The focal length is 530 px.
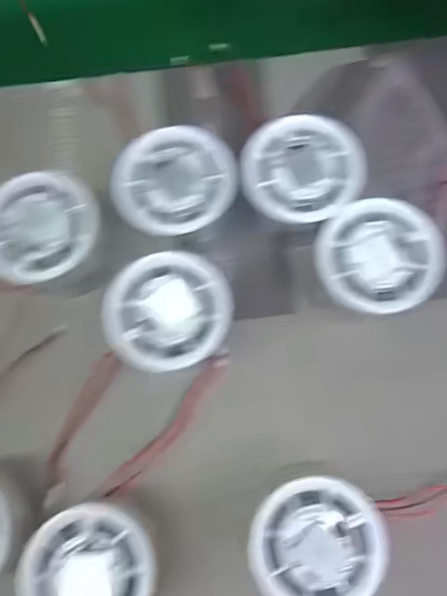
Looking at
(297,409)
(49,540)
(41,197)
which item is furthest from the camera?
(297,409)

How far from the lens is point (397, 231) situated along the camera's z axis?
0.264 metres

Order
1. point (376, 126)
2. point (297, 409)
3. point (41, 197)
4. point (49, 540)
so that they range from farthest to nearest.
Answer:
point (376, 126)
point (297, 409)
point (41, 197)
point (49, 540)

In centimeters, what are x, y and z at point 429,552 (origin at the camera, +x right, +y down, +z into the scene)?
(13.6, 16.8, 35.8)

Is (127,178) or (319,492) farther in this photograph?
(127,178)

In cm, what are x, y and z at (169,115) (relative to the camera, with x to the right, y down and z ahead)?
(-3.4, -11.6, 33.5)

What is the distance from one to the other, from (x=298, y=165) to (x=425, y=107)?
116mm

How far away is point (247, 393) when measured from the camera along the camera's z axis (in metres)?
0.302

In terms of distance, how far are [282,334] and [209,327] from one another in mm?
60

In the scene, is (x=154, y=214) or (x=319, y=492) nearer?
(x=319, y=492)

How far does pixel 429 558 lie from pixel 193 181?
28.9cm

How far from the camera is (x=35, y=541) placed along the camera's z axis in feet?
0.796

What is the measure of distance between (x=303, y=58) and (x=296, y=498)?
0.267 metres

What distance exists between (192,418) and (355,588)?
0.373ft

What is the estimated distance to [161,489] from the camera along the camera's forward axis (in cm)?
28.8

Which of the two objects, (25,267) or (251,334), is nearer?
(25,267)

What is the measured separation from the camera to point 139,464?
0.284m

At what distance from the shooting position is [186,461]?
29.4cm

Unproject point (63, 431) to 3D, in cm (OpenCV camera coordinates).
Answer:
(-9.0, 7.5, 30.1)

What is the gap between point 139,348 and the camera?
25.8 cm

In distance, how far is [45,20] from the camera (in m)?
0.370

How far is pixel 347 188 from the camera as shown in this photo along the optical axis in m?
0.270

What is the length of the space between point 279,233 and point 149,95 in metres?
0.125
